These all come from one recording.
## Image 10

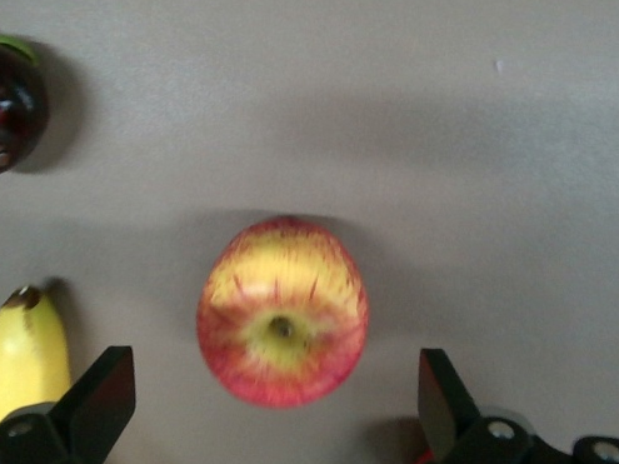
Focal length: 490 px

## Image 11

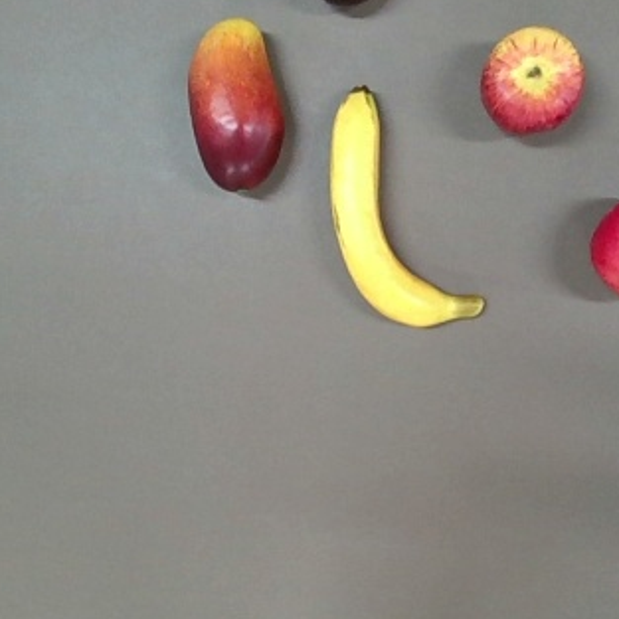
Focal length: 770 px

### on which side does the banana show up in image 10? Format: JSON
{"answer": "left"}

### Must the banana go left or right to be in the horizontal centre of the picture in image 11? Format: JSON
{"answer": "left"}

